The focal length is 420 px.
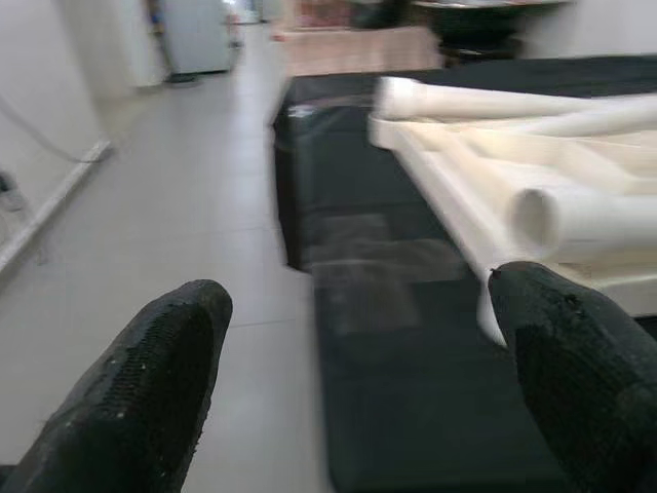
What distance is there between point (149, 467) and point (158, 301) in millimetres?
31

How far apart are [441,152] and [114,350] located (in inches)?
16.30

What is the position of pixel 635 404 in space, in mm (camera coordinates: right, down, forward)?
(42, 21, 58)

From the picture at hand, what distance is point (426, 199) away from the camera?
397 millimetres

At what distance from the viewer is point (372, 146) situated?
1.692 feet

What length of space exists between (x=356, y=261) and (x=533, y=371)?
0.244 meters

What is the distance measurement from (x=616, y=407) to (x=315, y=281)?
261 mm

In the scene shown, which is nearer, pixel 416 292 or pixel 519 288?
pixel 519 288

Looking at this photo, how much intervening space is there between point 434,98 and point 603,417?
0.450m

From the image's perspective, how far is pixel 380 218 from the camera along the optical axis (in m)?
0.373

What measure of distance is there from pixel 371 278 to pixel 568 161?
0.841 ft

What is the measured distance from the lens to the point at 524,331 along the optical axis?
8.3 cm

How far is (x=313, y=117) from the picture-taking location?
0.612m

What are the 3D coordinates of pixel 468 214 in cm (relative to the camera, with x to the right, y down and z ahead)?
(10.6, -2.7, 33.1)

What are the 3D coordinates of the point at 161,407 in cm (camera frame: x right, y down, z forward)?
(-2.7, 2.5, 6.5)

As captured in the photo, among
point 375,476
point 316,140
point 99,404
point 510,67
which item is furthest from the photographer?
point 510,67

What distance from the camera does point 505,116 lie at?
47.0 cm

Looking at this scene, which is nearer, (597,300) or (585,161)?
(597,300)

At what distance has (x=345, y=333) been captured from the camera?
0.866 ft

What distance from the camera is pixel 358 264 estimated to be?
1.050 ft

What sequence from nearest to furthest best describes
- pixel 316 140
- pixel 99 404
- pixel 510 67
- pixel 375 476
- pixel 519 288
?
pixel 99 404 → pixel 519 288 → pixel 375 476 → pixel 316 140 → pixel 510 67

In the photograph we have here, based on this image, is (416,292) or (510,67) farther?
(510,67)

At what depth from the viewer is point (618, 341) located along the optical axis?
6.5 centimetres
